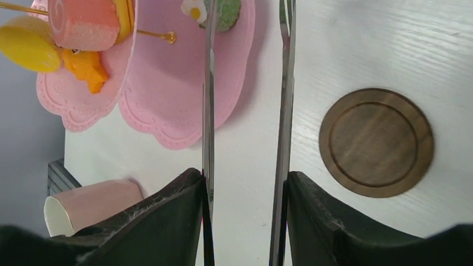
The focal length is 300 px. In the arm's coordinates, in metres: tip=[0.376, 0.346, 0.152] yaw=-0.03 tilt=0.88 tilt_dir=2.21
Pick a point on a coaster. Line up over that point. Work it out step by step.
Coaster: pixel (375, 137)
Spot straight below the gripper: (342, 130)
Error right in the image ~ 0.027 m
Error up in the image ~ -0.003 m
Image right, in the arm's axes = (cos(yaw), sin(yaw)) = (cos(-0.03), sin(-0.03)) = (1.000, -0.030)
Image up, in the arm's axes = (-sin(yaw), cos(yaw)) = (0.030, 1.000)
Move = error right * image right + error up * image up = 0.027 * (1.000, -0.030) + (-0.003) * (0.030, 1.000) = (0.027, -0.004) m
New position = tip + move = (0.376, 0.346) + (0.027, -0.004) = (0.403, 0.342) m
Distance to move = sqrt(0.027**2 + (-0.004)**2) = 0.027 m
Already lined up (within 0.02 m)? 0.027 >= 0.02, so no
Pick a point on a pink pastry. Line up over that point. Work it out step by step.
Pink pastry: pixel (83, 15)
Spot straight below the gripper: (342, 130)
Error right in the image ~ -0.140 m
Error up in the image ~ 0.085 m
Image right, in the arm's axes = (cos(yaw), sin(yaw)) = (cos(-0.03), sin(-0.03)) = (1.000, -0.030)
Image up, in the arm's axes = (-sin(yaw), cos(yaw)) = (0.030, 1.000)
Move = error right * image right + error up * image up = -0.140 * (1.000, -0.030) + 0.085 * (0.030, 1.000) = (-0.137, 0.089) m
New position = tip + move = (0.376, 0.346) + (-0.137, 0.089) = (0.239, 0.435) m
Distance to move = sqrt((-0.137)**2 + 0.089**2) = 0.163 m
Already lined up (within 0.02 m)? 0.163 >= 0.02, so no
